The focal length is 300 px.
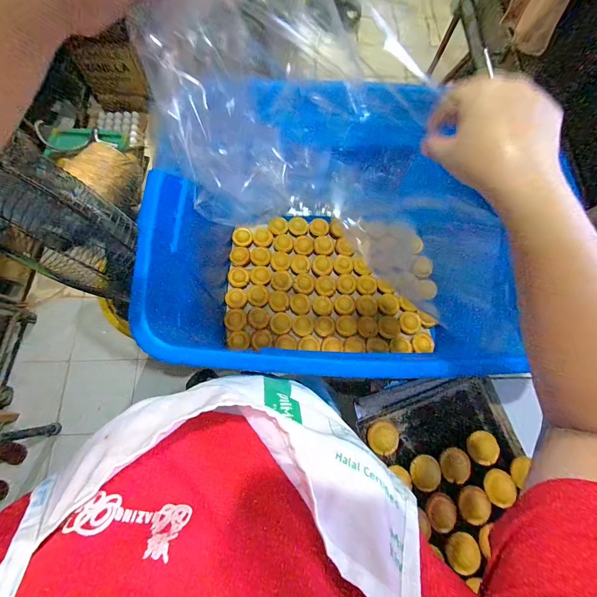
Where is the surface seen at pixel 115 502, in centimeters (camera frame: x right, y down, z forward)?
(-11.4, 12.6, 19.6)

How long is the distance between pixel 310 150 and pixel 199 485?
2.759 ft

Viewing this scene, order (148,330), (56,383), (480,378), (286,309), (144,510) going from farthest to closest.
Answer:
(56,383) → (286,309) → (480,378) → (148,330) → (144,510)

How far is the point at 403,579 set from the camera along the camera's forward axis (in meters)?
0.20

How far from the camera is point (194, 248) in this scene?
2.128ft

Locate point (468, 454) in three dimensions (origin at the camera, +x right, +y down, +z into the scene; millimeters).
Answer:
(355, 322, 667)

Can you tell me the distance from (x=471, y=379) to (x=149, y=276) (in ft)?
2.30

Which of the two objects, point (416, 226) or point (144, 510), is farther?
point (416, 226)

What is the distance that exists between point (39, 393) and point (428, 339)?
148.1 centimetres

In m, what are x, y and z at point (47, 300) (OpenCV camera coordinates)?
(-1.080, 0.001, 1.291)

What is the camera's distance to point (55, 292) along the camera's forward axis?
129.6 cm

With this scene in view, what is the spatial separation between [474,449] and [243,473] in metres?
0.62

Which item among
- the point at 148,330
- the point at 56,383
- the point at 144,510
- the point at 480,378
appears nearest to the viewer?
the point at 144,510

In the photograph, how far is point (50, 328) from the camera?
132.2cm

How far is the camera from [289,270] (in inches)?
36.33

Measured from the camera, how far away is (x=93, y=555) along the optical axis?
0.17 meters

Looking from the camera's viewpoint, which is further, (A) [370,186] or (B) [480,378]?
(A) [370,186]

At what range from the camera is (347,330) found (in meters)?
0.88

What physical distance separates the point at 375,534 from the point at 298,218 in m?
0.84

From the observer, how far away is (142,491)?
208mm

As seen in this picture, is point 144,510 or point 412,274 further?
point 412,274

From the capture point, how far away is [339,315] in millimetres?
895

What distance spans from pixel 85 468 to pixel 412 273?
2.955 feet
